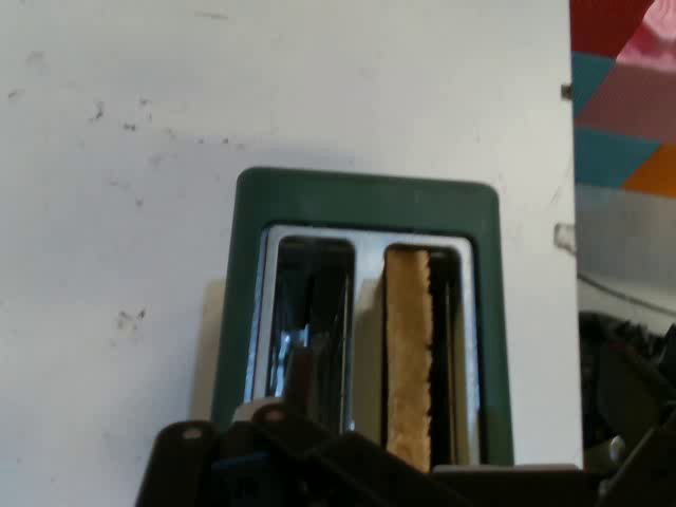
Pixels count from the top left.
1. Which of these is closer to the viewer: the bread near (407,358) or the surface at (397,147)?
A: the bread near (407,358)
B: the surface at (397,147)
A: the bread near (407,358)
2. Assess if the toaster near (364,195) is at a larger distance from the camera than the surface at (235,406).
A: Yes
B: No
A: Yes
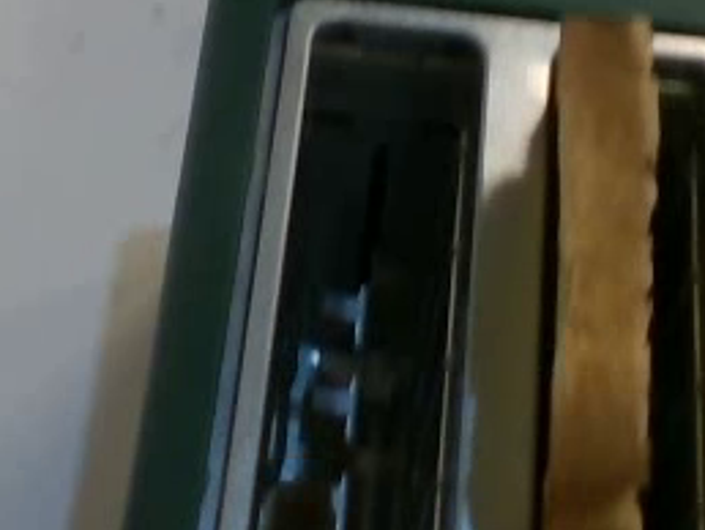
3. Which of these is closer to the viewer: the surface at (178,457) or the surface at (143,64)?
A: the surface at (143,64)
B: the surface at (178,457)
B: the surface at (178,457)
4. Assess if the surface at (228,452) is at a larger distance from the camera than the surface at (370,219).
A: No
B: Yes
A: No
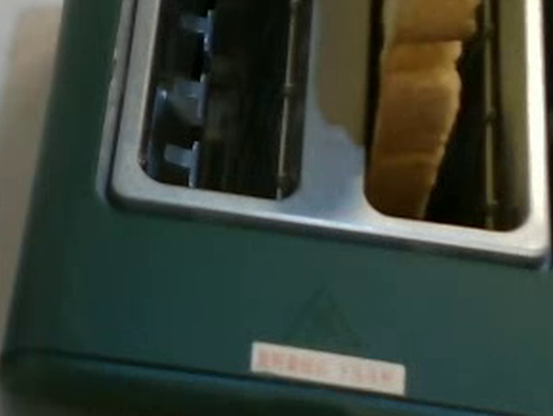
5. Which of these is closer to the viewer: the surface at (39,25) or the surface at (212,8)?
A: the surface at (39,25)
B: the surface at (212,8)
B: the surface at (212,8)
